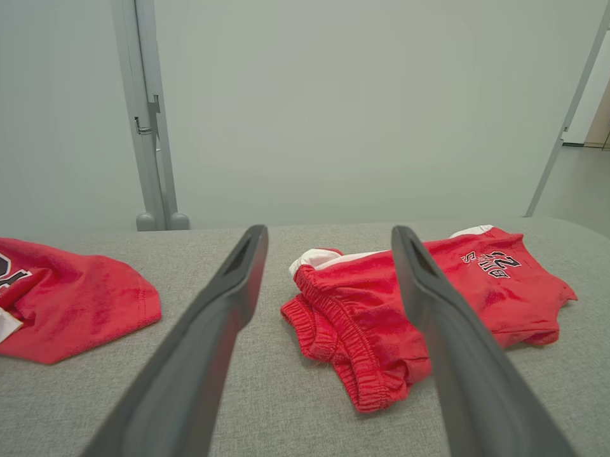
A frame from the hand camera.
Question: what is distance between point <445, 116> and point <156, 301>
Report lengths in centimeters.
Answer: 66.4

Question: At what distance from the camera does point <156, 301> appear? Report lengths in centimeters.
Answer: 27.3

Question: Find the distance between point <445, 116> and the camera. Report lengths in centimeters.
Answer: 66.1

Question: Which object lies further away from the lens, point <380, 376> or point <134, 30>?
Answer: point <134, 30>

